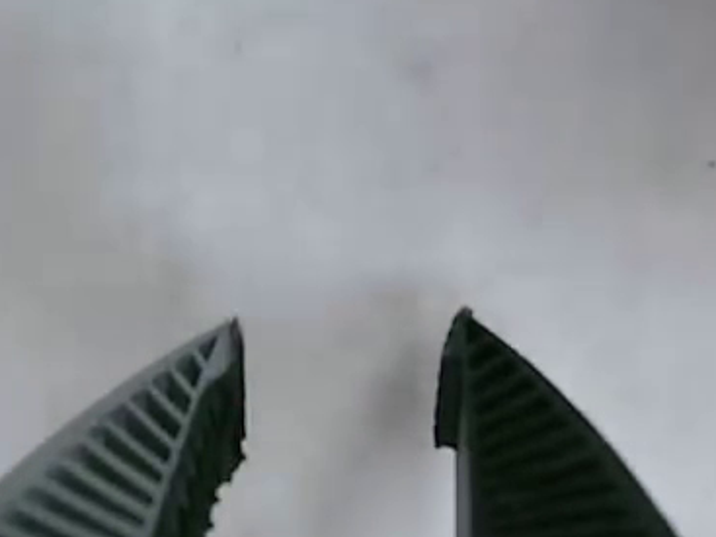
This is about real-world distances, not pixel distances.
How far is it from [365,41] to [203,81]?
0.115 feet

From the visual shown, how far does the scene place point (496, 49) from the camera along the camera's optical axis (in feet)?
0.53

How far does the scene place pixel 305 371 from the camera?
17.5 centimetres

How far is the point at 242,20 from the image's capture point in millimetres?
175

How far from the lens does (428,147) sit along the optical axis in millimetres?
166

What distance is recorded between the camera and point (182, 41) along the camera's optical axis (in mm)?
179

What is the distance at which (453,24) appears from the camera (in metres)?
0.17

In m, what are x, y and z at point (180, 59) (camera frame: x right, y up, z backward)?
(-0.037, 0.044, -0.179)

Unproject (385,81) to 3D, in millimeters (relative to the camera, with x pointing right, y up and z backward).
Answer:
(5, 36, -168)

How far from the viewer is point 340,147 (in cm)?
17.0

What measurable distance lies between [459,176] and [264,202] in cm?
4.0

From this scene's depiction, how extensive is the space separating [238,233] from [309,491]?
0.05 metres

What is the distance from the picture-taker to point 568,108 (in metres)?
0.16

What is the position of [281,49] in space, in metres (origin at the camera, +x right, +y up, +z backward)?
(-0.015, 0.044, -0.173)

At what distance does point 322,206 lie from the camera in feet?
0.57

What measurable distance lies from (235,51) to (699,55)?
0.284 ft
